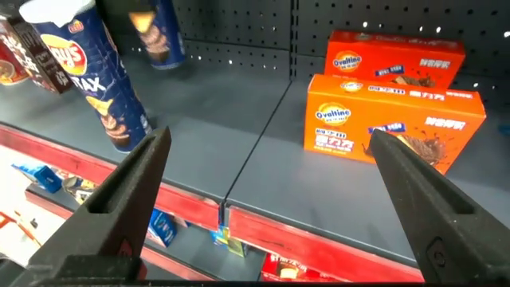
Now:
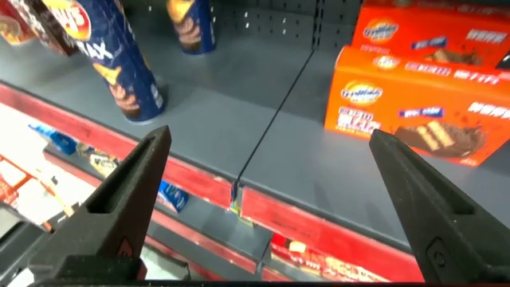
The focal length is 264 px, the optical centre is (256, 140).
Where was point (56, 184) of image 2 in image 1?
[35, 227]
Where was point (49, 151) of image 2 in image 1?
[31, 190]
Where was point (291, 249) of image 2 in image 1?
[282, 276]
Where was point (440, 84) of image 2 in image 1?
[398, 102]
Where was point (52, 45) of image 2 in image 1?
[44, 84]
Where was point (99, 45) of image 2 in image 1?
[93, 79]
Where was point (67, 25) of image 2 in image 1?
[65, 62]
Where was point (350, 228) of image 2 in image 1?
[332, 239]
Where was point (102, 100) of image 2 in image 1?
[93, 132]
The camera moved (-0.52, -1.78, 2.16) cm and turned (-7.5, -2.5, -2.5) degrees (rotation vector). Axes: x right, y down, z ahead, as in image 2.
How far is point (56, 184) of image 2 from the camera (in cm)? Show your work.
In image 1: (35, 227)
Lens distortion: small
Without the rotation = (35, 227) rotated by (7.5, 2.5, 2.5) degrees = (58, 179)
Disparity in y = 179 − 184 = -5 px, too small to triangulate
Depth by eye ≈ 117.8 cm
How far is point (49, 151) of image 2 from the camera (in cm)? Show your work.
In image 1: (31, 190)
Lens distortion: small
Without the rotation = (31, 190) rotated by (7.5, 2.5, 2.5) degrees = (52, 145)
Disparity in y = 145 − 151 = -6 px, too small to triangulate
Depth by eye ≈ 89.0 cm
